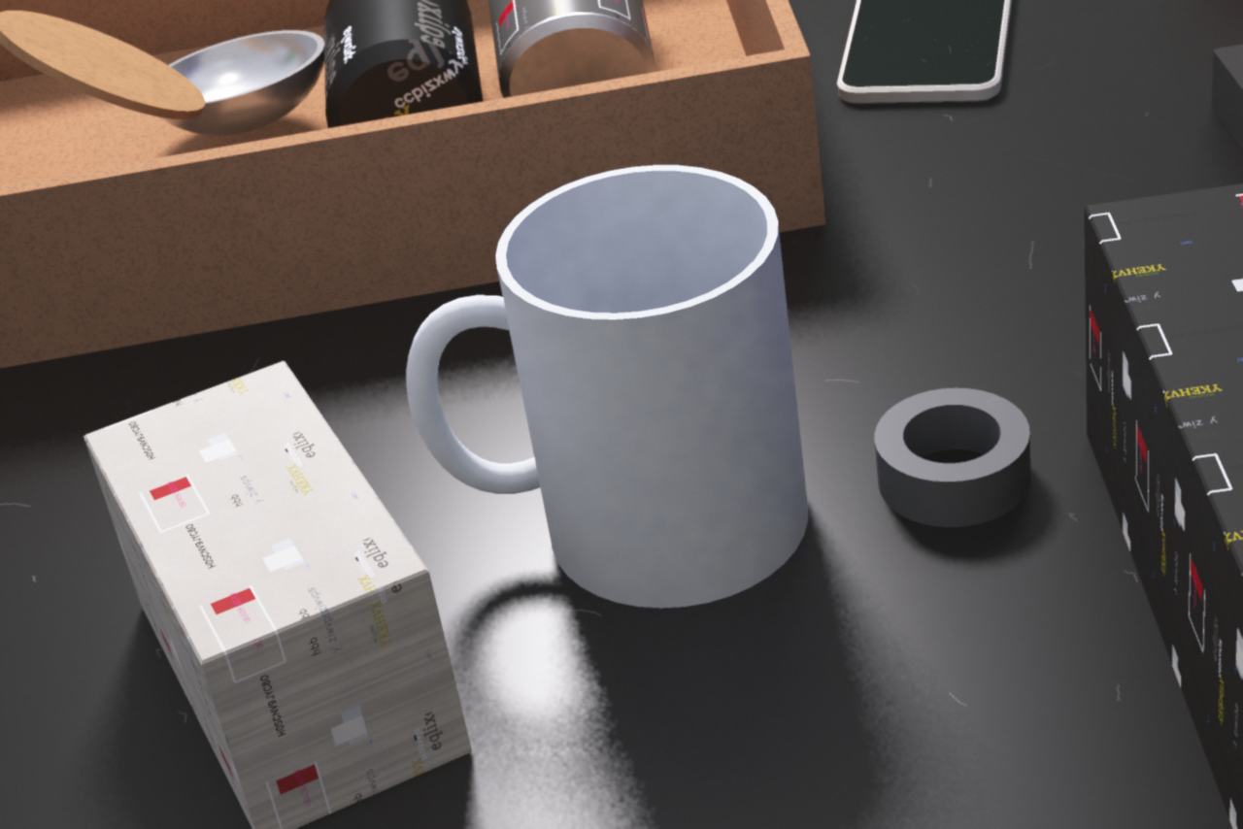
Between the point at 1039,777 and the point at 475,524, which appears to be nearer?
the point at 1039,777

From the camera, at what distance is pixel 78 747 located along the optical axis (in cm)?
70.2

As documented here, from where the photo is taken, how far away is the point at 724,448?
0.687m

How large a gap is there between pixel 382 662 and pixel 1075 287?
0.325 meters

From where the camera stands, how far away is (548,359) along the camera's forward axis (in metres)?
0.675

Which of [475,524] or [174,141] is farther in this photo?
[174,141]

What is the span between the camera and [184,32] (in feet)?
3.554

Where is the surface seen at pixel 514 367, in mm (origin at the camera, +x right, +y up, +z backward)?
(-40, 18, -839)

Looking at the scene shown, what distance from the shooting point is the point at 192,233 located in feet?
2.823

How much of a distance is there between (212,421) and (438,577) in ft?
0.308

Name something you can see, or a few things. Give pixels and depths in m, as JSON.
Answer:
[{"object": "bowl", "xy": [248, 73], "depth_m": 1.017}, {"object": "box", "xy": [282, 598], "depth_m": 0.632}]

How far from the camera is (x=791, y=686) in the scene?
0.682 meters

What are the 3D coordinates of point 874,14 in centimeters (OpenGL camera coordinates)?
(11.4, 18.0, -101.2)

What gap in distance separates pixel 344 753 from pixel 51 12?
0.541 metres

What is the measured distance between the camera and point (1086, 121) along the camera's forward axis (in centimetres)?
92.8

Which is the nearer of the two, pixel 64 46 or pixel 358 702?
pixel 358 702

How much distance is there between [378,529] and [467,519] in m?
0.118

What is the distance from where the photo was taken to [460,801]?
2.171ft
